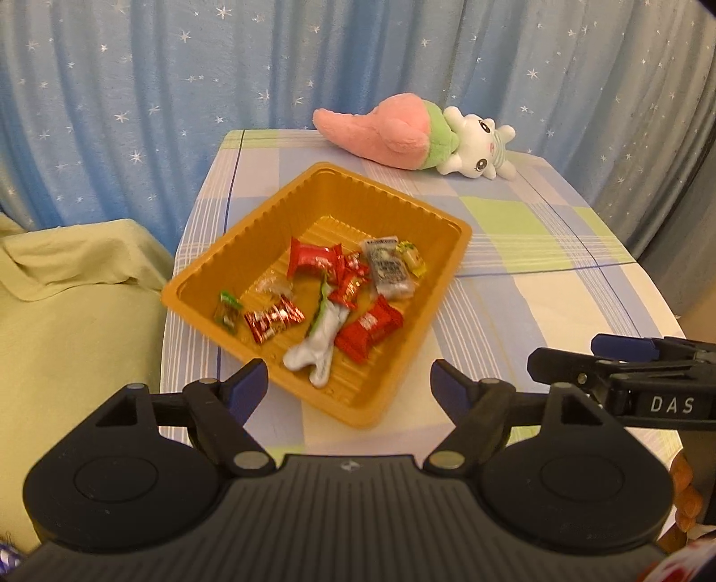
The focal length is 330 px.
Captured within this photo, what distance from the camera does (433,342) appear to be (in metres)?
0.339

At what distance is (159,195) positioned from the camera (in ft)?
2.439

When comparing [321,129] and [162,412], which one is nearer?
[162,412]

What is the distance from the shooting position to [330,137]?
556 mm

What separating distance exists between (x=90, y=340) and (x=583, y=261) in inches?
41.10

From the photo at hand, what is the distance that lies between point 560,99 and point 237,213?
3.036 feet

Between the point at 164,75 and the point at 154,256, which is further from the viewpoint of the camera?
the point at 154,256

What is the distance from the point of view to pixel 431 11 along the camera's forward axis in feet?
1.580

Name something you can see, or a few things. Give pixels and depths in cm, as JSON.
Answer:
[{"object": "orange plastic tray", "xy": [251, 228], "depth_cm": 33.0}, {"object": "small green candy", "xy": [228, 309], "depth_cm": 31.1}, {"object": "white bunny", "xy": [412, 134], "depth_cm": 47.2}, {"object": "silver-white packet", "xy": [389, 269], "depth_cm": 36.3}, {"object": "pale green cloth", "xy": [67, 304], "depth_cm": 66.0}]

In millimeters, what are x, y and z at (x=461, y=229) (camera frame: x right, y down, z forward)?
(128, -62, 364)

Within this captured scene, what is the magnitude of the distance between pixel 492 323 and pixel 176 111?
2.445ft

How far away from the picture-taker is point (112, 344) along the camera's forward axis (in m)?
0.625

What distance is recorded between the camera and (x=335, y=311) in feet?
1.074

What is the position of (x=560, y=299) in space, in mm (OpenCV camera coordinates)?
(298, 22, 404)

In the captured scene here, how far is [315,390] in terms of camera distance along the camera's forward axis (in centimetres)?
22.5

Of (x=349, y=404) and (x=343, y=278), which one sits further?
(x=343, y=278)

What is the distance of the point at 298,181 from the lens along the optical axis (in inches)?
14.99

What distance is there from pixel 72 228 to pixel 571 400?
0.962 meters
